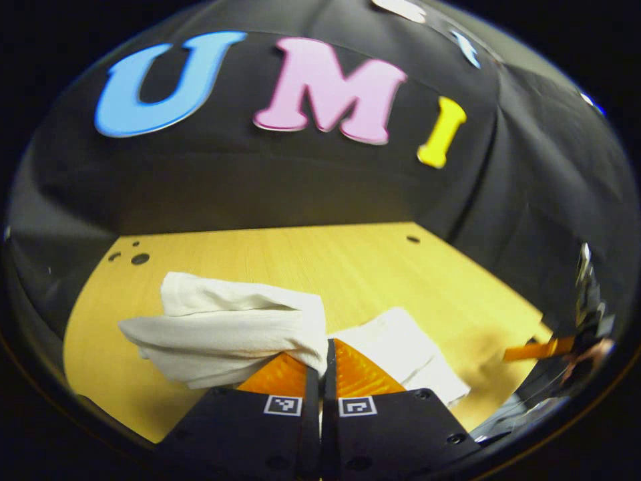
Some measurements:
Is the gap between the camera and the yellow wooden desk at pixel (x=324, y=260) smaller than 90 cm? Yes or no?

yes

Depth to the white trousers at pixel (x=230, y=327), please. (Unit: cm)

The white trousers at pixel (x=230, y=327) sits about 10.8 cm away.

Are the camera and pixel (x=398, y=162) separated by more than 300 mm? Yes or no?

yes

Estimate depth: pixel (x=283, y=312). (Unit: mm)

I'd estimate 121 mm.

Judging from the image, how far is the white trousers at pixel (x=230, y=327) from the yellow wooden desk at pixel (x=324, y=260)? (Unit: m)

My estimate is 0.415 m.

